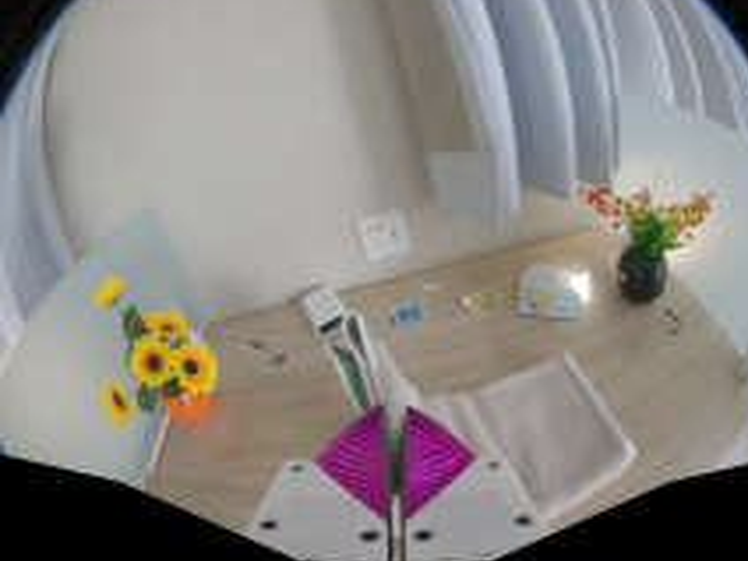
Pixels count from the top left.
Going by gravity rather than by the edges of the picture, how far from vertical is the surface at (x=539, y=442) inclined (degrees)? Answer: 87
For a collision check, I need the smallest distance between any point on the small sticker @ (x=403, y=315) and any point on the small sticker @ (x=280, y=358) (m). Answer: 0.183
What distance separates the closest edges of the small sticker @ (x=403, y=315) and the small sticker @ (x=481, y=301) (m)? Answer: 0.063
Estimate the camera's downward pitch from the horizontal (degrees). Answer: 32
